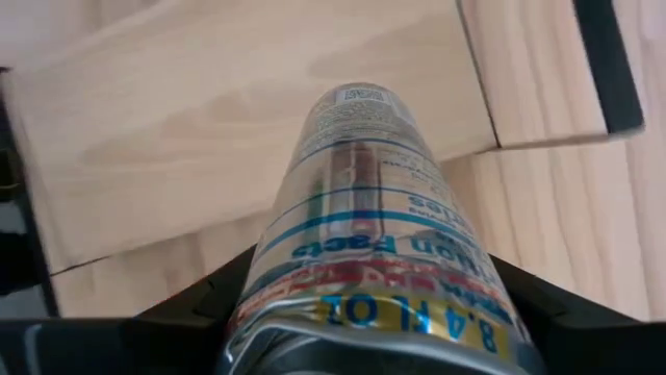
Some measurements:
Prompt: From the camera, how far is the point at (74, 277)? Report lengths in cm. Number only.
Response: 38.3

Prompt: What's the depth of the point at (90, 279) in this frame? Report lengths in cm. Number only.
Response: 37.9

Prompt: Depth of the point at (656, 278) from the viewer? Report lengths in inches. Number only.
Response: 10.7

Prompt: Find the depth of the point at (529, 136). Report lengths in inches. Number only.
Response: 11.0

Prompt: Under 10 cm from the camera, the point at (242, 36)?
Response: nope

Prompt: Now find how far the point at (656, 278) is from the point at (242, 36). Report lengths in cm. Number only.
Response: 38.9

